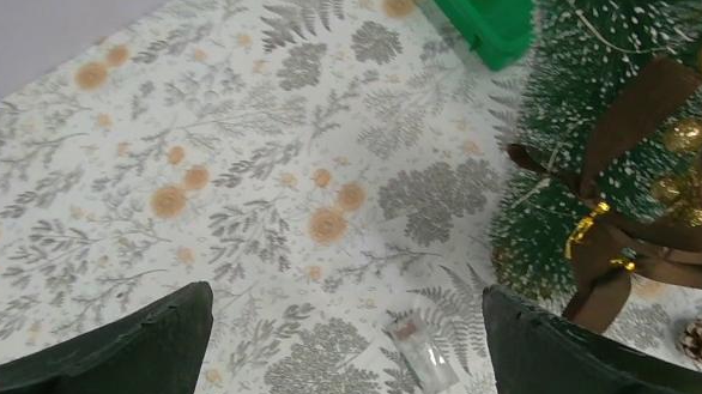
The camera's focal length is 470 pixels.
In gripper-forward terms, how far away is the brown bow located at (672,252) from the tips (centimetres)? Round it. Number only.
4

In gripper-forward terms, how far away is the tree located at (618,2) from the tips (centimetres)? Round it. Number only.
9

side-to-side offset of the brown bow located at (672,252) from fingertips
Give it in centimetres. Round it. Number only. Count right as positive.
14

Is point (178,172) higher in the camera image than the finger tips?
Yes

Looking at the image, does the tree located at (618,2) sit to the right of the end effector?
Yes

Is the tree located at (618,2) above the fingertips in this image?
Yes

